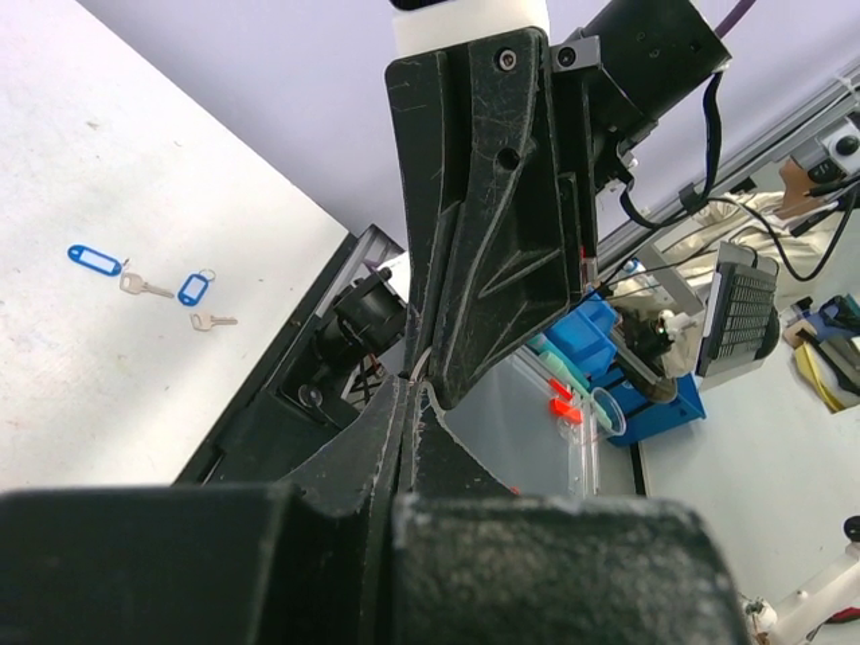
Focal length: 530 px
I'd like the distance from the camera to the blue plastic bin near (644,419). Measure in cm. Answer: around 268.7cm
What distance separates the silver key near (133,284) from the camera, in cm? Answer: around 54.0cm
